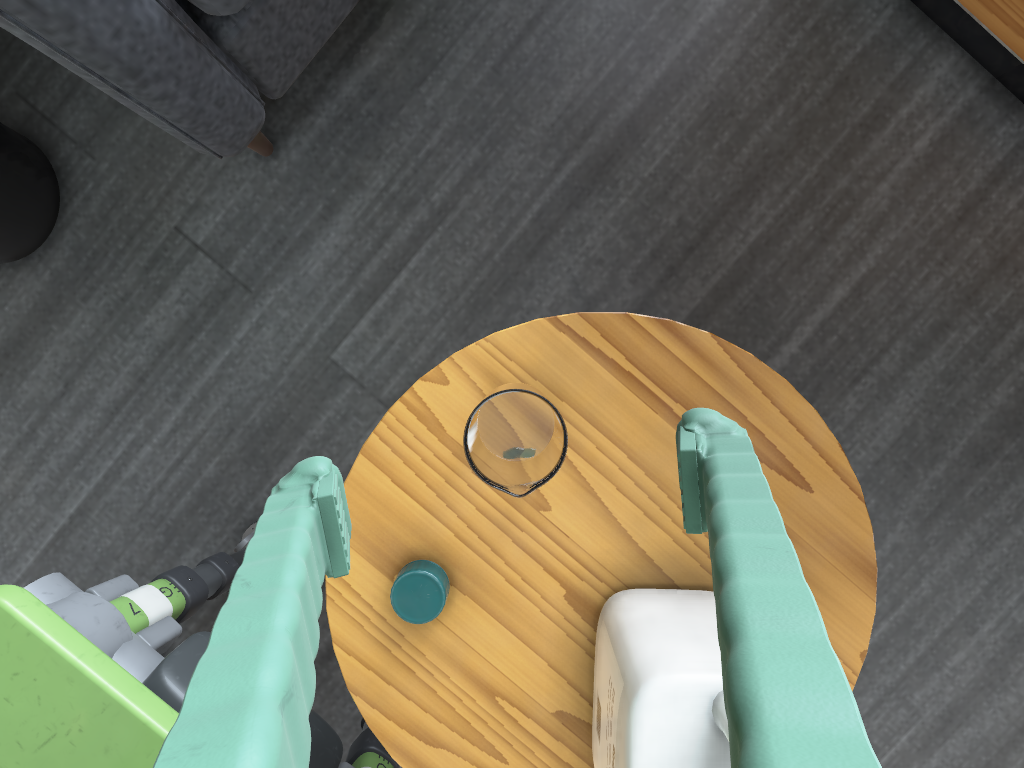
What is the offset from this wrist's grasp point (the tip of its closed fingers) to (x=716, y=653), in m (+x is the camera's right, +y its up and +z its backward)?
(0.137, -0.140, -0.123)

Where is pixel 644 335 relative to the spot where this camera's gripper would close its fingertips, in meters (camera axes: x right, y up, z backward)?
(0.112, 0.081, -0.215)

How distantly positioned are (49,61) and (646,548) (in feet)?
4.130

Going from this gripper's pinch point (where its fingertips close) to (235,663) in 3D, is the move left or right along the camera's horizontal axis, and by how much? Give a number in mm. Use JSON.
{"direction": "left", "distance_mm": 54}

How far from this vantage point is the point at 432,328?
94.6cm

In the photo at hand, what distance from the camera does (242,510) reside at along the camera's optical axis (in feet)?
3.179

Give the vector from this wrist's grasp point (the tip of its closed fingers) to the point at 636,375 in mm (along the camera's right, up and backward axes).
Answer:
(106, 47, -217)

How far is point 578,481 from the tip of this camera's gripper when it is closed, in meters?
0.234

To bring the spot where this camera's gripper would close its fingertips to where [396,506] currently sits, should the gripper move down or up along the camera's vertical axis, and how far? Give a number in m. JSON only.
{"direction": "down", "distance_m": 0.066}

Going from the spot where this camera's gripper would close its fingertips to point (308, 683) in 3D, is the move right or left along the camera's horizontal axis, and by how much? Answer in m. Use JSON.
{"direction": "left", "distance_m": 0.047}

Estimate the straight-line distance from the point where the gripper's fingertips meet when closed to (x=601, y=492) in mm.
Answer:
242

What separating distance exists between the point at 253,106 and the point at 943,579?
1.381 m

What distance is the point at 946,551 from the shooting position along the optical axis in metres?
0.959

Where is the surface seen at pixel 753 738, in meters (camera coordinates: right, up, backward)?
(0.034, -0.050, -0.074)

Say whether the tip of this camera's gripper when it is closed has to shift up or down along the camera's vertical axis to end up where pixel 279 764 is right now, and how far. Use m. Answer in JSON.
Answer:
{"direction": "down", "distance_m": 0.021}

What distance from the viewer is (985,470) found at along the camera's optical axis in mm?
950

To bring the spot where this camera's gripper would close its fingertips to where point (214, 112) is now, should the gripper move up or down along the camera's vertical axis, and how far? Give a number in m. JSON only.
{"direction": "up", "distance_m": 0.386}

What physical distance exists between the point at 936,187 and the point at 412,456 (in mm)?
1035

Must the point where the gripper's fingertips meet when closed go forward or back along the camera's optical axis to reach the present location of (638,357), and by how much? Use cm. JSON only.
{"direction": "forward", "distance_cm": 21.6}

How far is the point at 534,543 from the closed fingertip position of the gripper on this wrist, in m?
0.247
